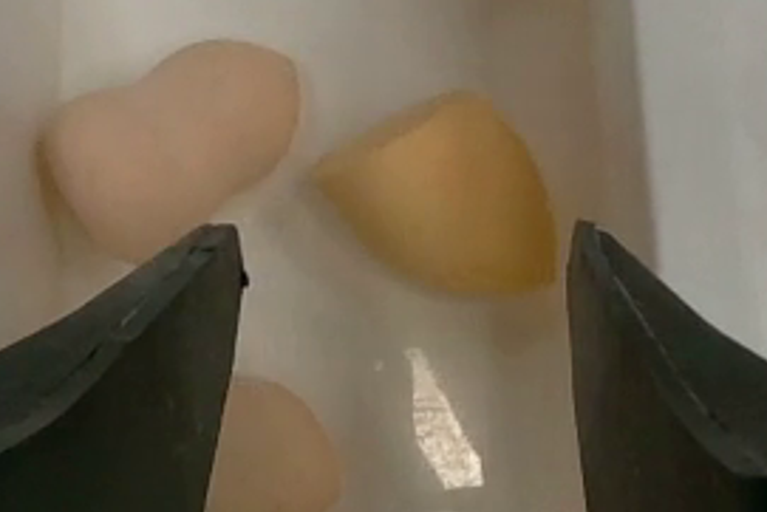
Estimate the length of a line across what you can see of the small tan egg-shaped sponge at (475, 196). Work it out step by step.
Physical size ≈ 3.9 cm
Edge pixels: (376, 254), (533, 164)
Apparent size = √((533 - 376)² + (254 - 164)²) = 181 px
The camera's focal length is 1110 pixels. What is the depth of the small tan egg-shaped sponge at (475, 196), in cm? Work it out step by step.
Distance = focal length × physical size / apparent size = 1110 × 3.9 / 181 = 23.9 cm
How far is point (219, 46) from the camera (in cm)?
24.0
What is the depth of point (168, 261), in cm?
12.6
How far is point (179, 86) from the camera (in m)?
0.232
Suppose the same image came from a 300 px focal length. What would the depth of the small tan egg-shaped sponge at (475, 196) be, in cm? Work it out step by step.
Distance = focal length × physical size / apparent size = 300 × 3.9 / 181 = 6.5 cm
